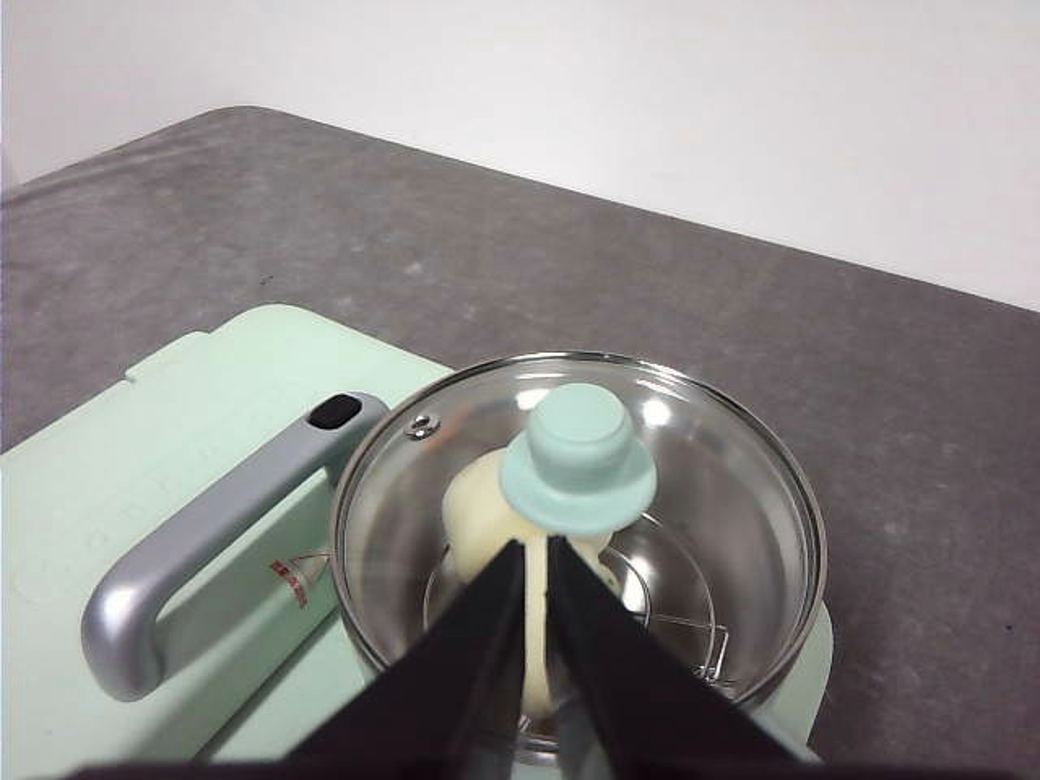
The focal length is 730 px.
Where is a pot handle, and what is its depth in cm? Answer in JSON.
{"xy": [124, 605], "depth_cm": 23.5}
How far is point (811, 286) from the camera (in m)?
0.596
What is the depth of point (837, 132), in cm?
57.8
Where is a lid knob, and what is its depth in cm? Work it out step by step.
Pixel: (579, 475)
Edges: (527, 426), (645, 507)
Size in the image = sqrt((645 - 527)^2 + (507 - 426)^2) = 143 px
True size: about 4.2 cm
Distance = focal length * true size / size in the image = 730 * 4.2 / 143 = 21.4 cm
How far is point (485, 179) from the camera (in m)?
0.750
